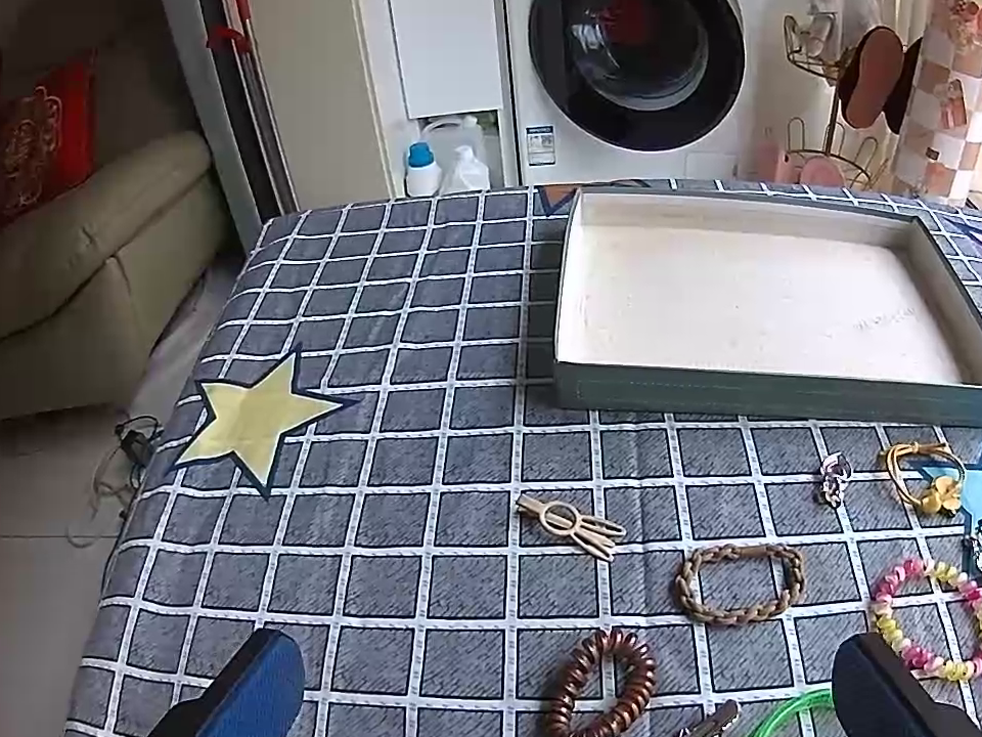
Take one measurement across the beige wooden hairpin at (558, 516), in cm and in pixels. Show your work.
True span: about 5.4 cm
Edge pixels: (519, 497), (616, 546)
Span in pixels = sqrt((616 - 519)^2 + (546 - 497)^2) = 109 px
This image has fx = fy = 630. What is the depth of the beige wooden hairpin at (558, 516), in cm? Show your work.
Depth = focal length * true span / span in pixels = 630 * 5.4 / 109 = 31.2 cm
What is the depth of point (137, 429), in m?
1.097
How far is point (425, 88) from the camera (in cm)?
132.1
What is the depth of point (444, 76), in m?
1.299
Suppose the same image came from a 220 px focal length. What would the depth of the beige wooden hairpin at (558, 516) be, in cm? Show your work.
Depth = focal length * true span / span in pixels = 220 * 5.4 / 109 = 10.9 cm
